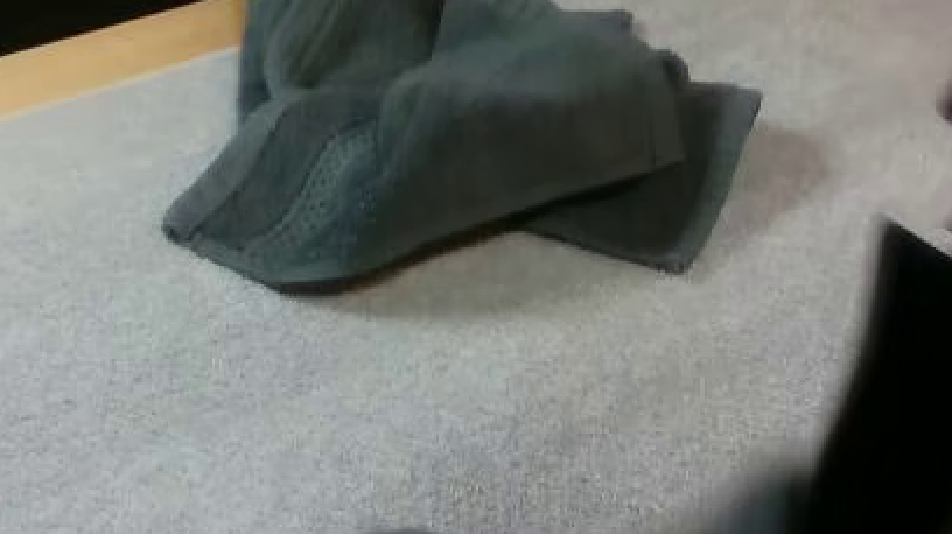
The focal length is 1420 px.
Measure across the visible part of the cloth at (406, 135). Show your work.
True size ≈ 23.9 cm
Edge pixels: (242, 83), (704, 230)
Size in the image = √((704 − 242)² + (230 − 83)²) = 485 px
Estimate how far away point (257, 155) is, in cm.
63.9
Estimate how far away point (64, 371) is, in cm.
57.7
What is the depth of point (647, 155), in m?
0.640
